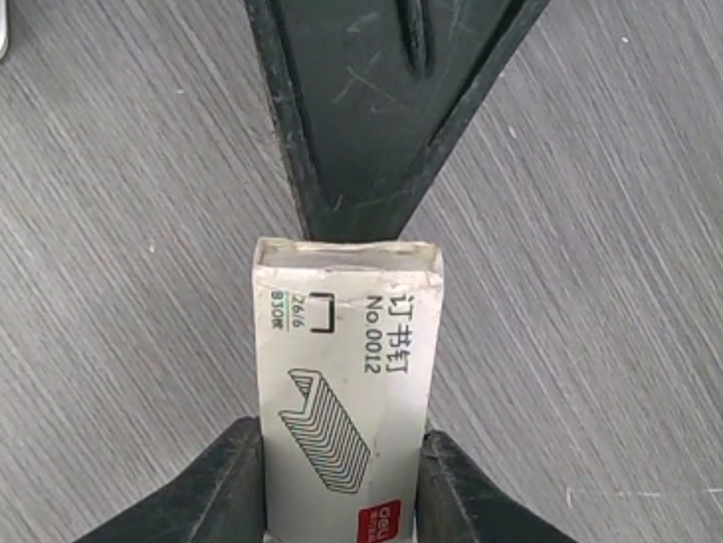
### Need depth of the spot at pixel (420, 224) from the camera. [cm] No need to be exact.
29 cm

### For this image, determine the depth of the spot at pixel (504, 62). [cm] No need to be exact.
13 cm

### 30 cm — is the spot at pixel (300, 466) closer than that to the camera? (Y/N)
Y

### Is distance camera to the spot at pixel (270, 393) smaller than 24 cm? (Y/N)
Y

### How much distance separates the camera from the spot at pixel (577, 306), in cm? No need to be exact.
30 cm

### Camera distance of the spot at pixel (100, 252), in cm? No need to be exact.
25 cm

